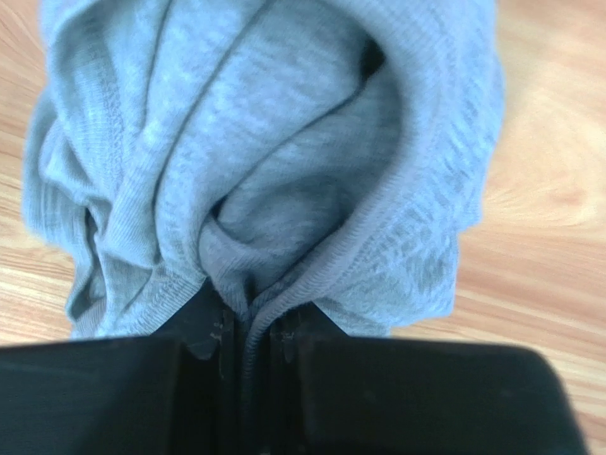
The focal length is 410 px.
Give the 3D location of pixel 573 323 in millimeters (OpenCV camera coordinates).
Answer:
(124, 44, 200)

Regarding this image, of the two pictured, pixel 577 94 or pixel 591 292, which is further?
pixel 591 292

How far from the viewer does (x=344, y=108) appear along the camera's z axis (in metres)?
0.102

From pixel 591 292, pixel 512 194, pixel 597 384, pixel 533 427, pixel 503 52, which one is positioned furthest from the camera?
pixel 597 384

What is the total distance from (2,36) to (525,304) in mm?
236

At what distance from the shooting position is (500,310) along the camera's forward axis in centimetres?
19.4

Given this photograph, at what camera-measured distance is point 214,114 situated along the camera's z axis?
0.098m

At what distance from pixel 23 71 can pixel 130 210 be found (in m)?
0.076

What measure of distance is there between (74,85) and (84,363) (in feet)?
0.324

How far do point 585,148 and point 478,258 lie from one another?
5.7cm

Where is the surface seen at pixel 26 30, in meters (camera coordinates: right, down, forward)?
(-0.095, -0.068, 0.129)

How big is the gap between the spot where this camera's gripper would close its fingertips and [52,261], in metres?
0.092

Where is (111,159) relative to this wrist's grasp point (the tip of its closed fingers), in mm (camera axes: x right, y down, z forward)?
(-38, -36, -37)

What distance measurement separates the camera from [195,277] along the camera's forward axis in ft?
0.362

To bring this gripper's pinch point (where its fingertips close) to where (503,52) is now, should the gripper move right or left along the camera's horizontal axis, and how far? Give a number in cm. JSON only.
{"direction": "right", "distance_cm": 8.6}

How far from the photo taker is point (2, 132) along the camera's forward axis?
0.141 m

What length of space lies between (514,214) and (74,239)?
17.3 cm

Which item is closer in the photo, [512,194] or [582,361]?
[512,194]

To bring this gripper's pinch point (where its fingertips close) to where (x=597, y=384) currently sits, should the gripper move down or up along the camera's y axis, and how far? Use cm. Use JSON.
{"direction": "down", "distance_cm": 6.1}

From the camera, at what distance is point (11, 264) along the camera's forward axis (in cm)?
16.2

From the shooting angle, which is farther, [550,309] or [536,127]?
[550,309]

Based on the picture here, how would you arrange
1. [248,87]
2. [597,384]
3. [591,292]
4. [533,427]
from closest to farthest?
[533,427]
[248,87]
[591,292]
[597,384]

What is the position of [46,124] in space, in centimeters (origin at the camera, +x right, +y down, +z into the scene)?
(-8.8, -3.5, 13.0)

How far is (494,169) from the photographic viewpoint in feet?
0.543

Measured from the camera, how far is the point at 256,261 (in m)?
0.102

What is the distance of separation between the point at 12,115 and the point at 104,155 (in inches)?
2.43

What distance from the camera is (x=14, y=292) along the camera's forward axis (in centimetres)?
16.8
